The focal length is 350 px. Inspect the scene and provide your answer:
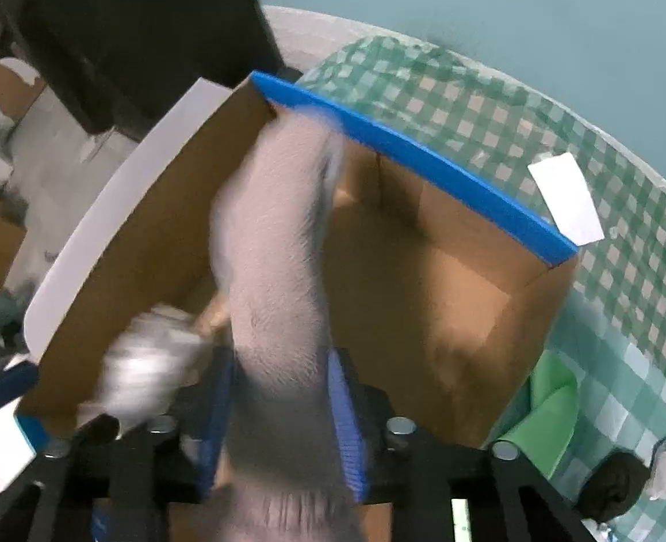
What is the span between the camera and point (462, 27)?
0.57 metres

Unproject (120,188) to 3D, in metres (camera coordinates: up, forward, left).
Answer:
(0.092, 0.330, 0.229)

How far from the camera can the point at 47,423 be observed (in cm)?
18.7

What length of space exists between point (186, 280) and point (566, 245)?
0.879 ft

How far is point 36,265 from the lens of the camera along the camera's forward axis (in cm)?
121.2

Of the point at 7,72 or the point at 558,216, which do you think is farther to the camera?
the point at 7,72

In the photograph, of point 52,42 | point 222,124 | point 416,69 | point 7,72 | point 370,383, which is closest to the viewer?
point 222,124

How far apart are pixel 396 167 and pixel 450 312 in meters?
0.12

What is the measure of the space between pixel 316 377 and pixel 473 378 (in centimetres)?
13.6

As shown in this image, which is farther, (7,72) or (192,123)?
(7,72)

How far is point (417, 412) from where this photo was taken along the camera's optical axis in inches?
9.36

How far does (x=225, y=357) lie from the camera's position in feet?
0.36

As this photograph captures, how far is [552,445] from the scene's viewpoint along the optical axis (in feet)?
0.70

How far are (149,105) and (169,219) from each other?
0.68 m

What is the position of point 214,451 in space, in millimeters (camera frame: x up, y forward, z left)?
(-42, 71, 26)

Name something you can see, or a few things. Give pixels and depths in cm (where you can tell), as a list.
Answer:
- box [438,271]: 26.4 cm
- long grey sock [279,265]: 13.0 cm
- white paper [567,208]: 57.3 cm
- green sheet [547,415]: 22.0 cm
- tablecloth [639,357]

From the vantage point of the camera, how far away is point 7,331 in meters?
1.05

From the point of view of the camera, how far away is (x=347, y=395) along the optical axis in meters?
0.09
